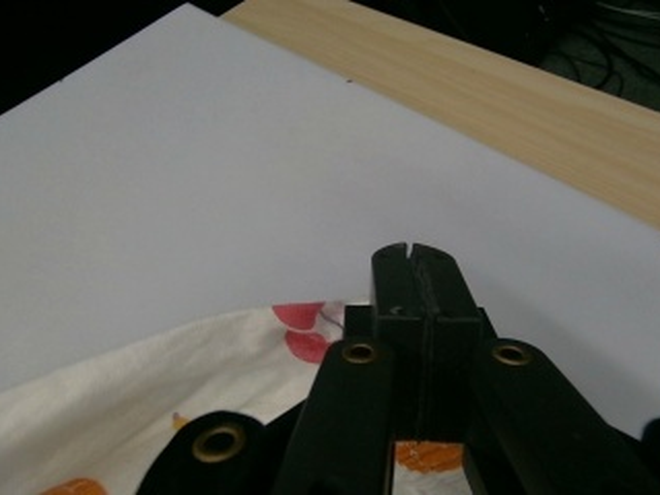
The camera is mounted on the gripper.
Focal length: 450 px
[request] distance camera point (384, 192)
Give it in cm. No need to be exact.
[reply] approx. 23 cm
[request] How far off is point (568, 236) from whoever took this picture (cm)? No need to be exact.
[reply] approx. 20 cm
[request] Quick one: depth of point (531, 174) (cm)? No need to be exact.
[reply] approx. 22 cm
[request] distance from camera to point (524, 178) (cm)? No need to be exact.
[reply] approx. 22 cm
[request] I want to know how far point (403, 232) is from the camera. Give it in cm. No need to be exact.
[reply] approx. 22 cm
